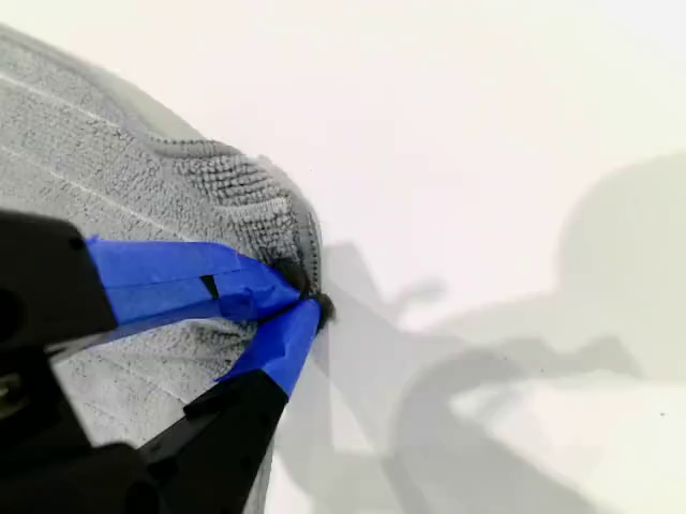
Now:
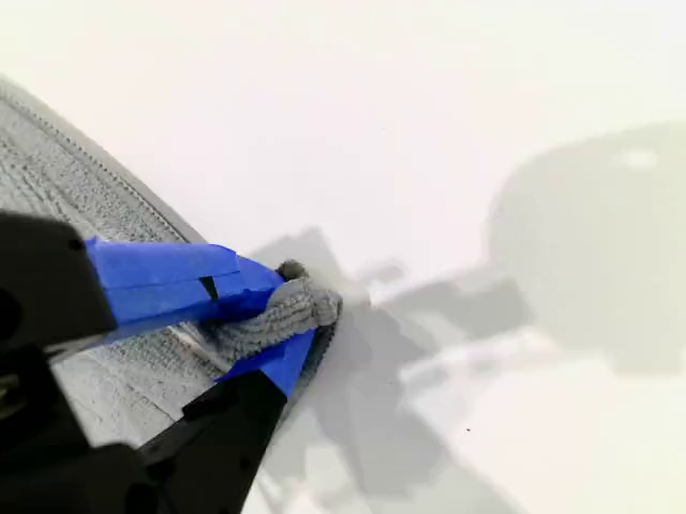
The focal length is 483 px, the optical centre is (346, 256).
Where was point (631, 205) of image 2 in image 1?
out of view
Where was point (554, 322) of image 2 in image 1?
out of view
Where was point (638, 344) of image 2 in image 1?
out of view
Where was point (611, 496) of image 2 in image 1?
out of view
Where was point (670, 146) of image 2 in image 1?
out of view
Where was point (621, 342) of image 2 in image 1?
out of view
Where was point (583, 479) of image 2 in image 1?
out of view
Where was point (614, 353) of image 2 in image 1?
out of view
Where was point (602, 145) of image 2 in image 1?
out of view
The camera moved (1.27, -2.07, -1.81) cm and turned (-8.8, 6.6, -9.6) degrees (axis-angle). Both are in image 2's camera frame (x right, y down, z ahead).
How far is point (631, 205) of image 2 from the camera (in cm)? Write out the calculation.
In image 1: out of view, so can't triangulate
Depth ≈ 11.2 cm
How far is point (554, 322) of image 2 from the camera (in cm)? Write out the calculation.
In image 1: out of view, so can't triangulate
Depth ≈ 12.8 cm
